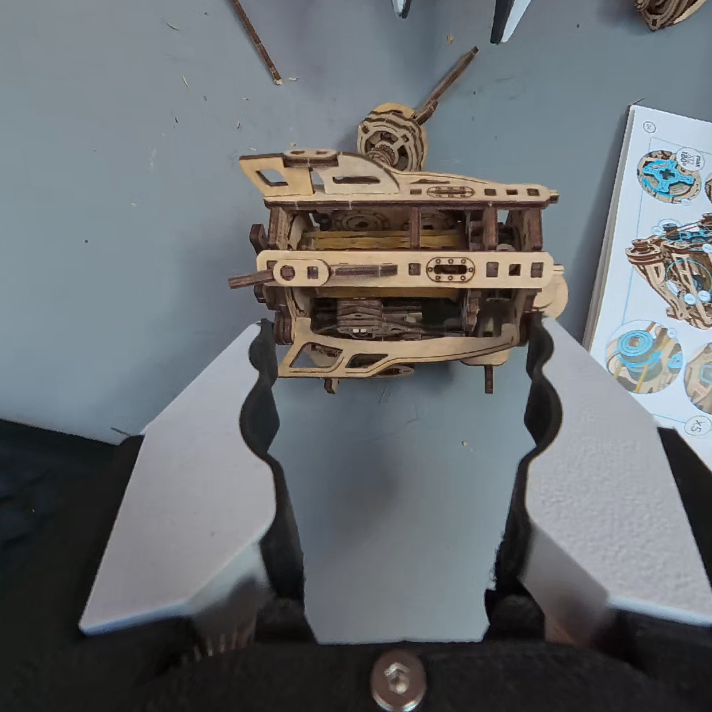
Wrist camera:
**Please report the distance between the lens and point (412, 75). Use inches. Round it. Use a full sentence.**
Point (412, 75) lies at roughly 9 inches from the camera.

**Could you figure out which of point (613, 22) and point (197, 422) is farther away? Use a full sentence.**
Between point (613, 22) and point (197, 422), the more distant from the lens is point (613, 22).

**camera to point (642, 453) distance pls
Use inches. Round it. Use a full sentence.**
The estimated depth of point (642, 453) from the camera is 3 inches.

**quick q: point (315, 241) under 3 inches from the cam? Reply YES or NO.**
NO.

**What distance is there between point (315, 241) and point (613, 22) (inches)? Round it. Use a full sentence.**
Point (315, 241) and point (613, 22) sit about 8 inches from each other.

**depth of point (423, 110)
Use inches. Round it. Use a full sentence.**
Measured from the camera, point (423, 110) is 9 inches away.

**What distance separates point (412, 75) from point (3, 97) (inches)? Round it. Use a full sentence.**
Point (412, 75) and point (3, 97) sit about 8 inches from each other.

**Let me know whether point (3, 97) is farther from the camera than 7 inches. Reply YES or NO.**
YES.

